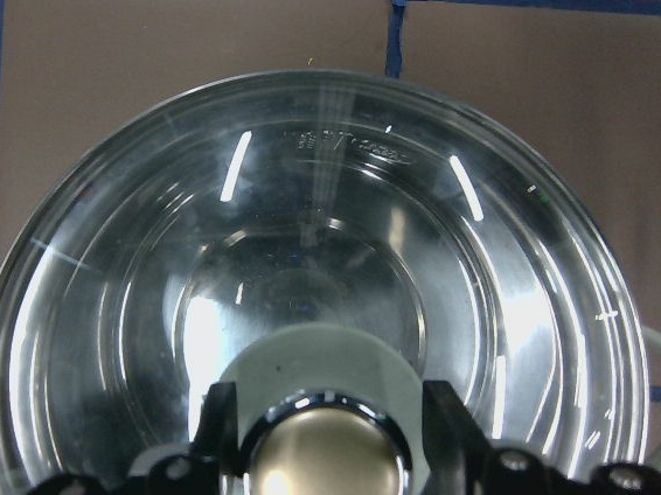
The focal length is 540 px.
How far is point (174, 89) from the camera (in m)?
0.329
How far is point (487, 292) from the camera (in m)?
0.262
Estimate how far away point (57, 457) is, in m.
0.213
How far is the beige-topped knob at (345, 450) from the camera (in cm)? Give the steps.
Physical size ≈ 3.7 cm
Opposite edges: (256, 450), (397, 450)
Size in pixels = 397 − 256 = 141 px
Distance from the camera = focal length × physical size ÷ size in pixels = 540 × 3.7 ÷ 141 = 14.2 cm
